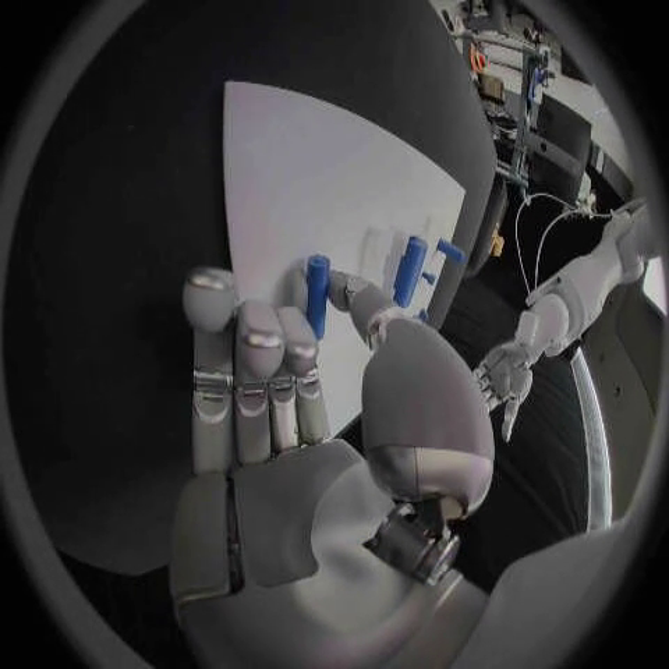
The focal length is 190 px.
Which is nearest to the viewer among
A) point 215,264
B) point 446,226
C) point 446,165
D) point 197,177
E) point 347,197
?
point 197,177

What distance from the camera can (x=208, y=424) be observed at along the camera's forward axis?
0.069 metres

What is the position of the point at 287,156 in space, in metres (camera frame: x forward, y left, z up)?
(0.082, 0.022, 0.077)

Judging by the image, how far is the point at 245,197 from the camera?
0.080 m

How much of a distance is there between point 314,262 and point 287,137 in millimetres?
62

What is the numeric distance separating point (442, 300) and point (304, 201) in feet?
1.761

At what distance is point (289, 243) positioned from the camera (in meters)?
0.110

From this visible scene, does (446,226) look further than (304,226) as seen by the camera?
Yes

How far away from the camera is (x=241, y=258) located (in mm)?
94

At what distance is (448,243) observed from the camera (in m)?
0.234

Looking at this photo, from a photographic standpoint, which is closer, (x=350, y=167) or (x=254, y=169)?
(x=254, y=169)

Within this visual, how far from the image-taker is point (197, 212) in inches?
2.74

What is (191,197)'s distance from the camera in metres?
0.064

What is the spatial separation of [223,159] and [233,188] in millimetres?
13

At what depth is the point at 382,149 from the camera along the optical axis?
0.116 m

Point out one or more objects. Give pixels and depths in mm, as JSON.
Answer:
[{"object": "board", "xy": [293, 167], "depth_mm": 87}]

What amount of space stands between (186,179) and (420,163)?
200 millimetres

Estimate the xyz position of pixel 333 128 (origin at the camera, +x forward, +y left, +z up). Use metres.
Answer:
(0.088, -0.003, 0.100)
